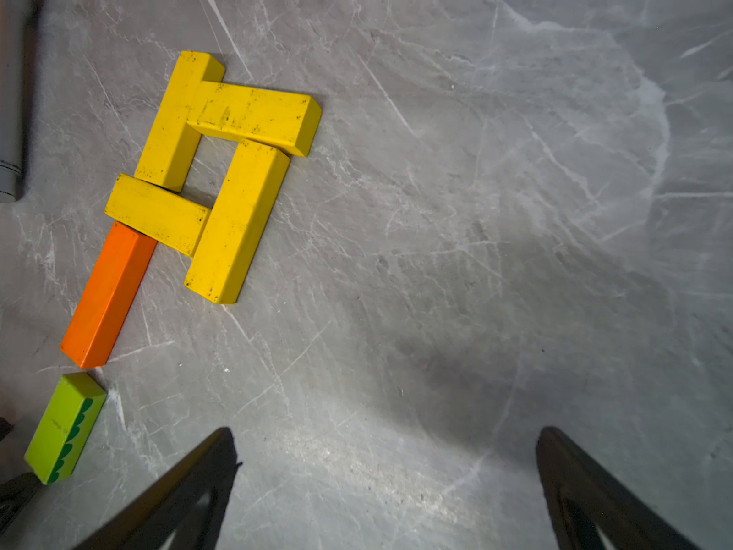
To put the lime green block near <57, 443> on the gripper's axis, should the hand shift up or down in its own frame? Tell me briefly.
It's down in the gripper's frame.
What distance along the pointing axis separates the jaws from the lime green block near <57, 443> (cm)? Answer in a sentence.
Measured along the approach axis, the fingertips are short of the lime green block near <57, 443> by 6.6 cm.
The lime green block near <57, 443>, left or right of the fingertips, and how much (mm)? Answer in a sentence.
The side-to-side move that centers the gripper on the lime green block near <57, 443> is 213 mm to the left.
